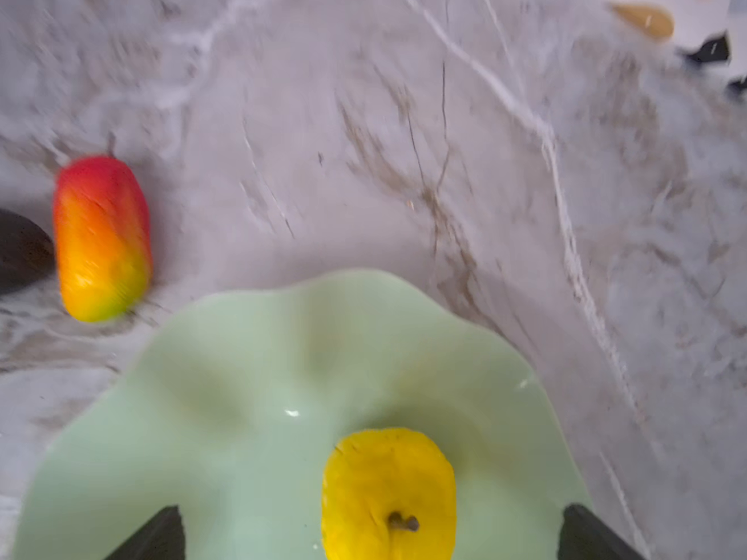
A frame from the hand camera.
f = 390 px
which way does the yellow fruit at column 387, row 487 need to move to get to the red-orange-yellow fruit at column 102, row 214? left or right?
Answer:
Left.
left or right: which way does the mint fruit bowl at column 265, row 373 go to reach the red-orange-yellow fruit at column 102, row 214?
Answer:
Left.
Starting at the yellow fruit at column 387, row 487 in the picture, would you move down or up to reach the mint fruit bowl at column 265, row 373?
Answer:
Up.
